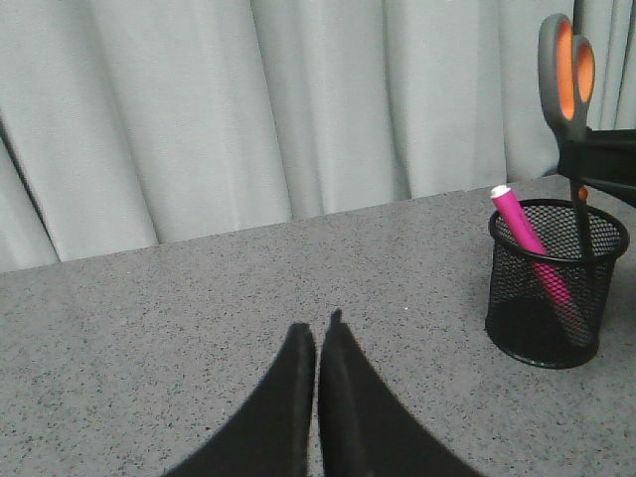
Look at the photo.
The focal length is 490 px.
Of the spot at pixel <542, 155> and the spot at pixel <235, 348>, the one sitting further away is the spot at pixel <542, 155>.
Of the spot at pixel <538, 123> and the spot at pixel <5, 281>, the one sitting further away is the spot at pixel <538, 123>.
Of the spot at pixel <129, 434> and the spot at pixel <109, 284>, the one sitting further away is the spot at pixel <109, 284>.
The distance of the spot at pixel <538, 123> from the spot at pixel <21, 243> is about 0.638m.
Along the camera's viewing axis, the spot at pixel <21, 243> is 0.533m out.
